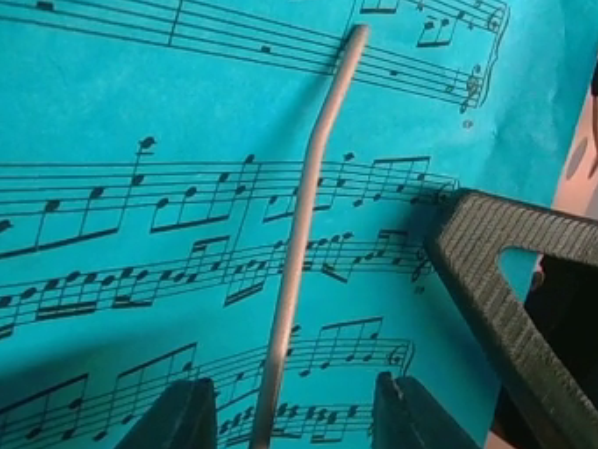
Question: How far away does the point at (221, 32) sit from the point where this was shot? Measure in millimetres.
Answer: 94 mm

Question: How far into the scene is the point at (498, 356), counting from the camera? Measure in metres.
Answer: 0.145 m

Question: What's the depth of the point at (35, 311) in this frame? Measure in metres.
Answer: 0.090 m

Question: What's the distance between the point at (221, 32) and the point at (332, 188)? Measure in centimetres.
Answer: 4.4 cm

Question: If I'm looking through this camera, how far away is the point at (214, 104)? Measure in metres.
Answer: 0.099 m

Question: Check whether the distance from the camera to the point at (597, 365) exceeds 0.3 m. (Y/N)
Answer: N

